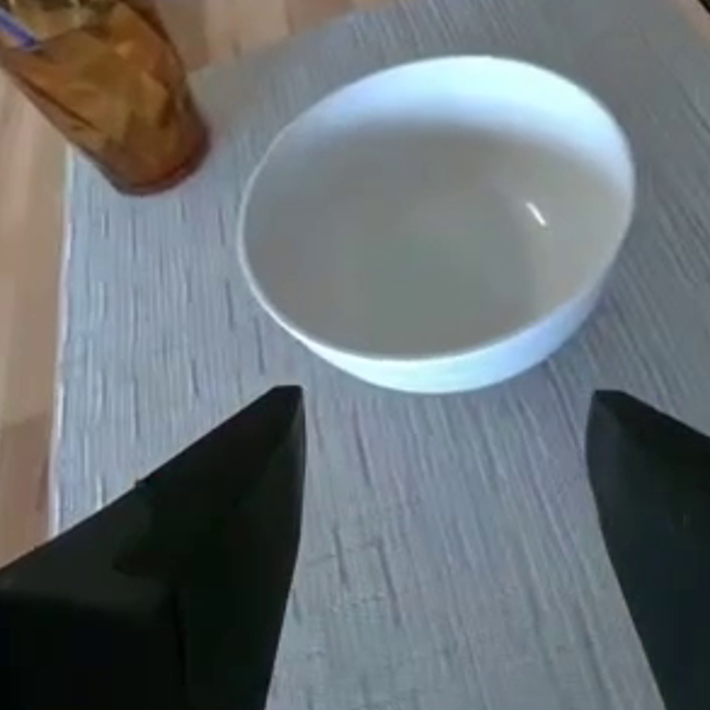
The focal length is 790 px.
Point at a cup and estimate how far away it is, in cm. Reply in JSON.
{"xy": [100, 73], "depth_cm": 36.9}
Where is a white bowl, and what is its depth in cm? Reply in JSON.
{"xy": [439, 199], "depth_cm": 37.7}
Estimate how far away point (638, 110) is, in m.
0.399
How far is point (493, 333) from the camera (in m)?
0.340
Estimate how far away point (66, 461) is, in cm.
35.3
